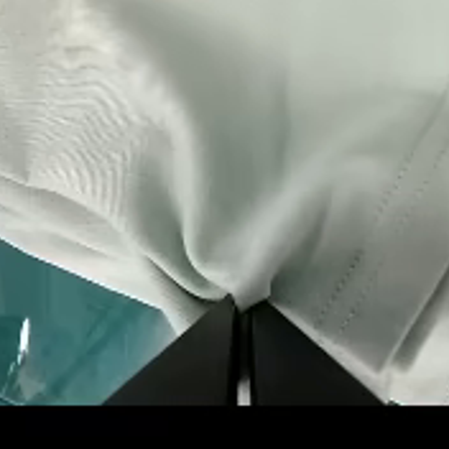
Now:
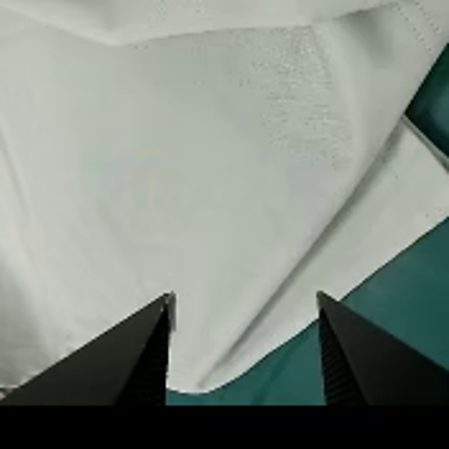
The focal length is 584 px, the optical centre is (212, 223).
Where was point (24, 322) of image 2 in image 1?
out of view
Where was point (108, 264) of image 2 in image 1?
[85, 213]
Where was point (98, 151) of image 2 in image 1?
[104, 66]
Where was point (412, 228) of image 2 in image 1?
out of view
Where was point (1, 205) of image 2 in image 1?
out of view
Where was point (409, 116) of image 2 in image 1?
out of view
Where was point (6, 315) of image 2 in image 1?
out of view
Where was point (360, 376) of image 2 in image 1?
on the gripper
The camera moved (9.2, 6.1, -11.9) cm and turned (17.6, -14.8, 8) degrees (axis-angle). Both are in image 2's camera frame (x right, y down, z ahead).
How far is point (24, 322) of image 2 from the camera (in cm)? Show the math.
In image 1: out of view, so can't triangulate
Depth ≈ 47.0 cm
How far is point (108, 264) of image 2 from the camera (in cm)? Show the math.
In image 1: (85, 213)
Lens distortion: small
Without the rotation = (85, 213) rotated by (-17.6, 14.8, -8) degrees = (249, 404)
Parallax in x = 249 - 108 = 141 px
Pixels from centre = 249 - 212 = 37 px
Depth = (focal length · move right - pixels from centre · move ahead) / parallax = (584 · 9.2 - 37 · (-11.9)) / 141 = (5372.8 - (-440.3)) / 141 = 5813.1 / 141 = 41.2 cm
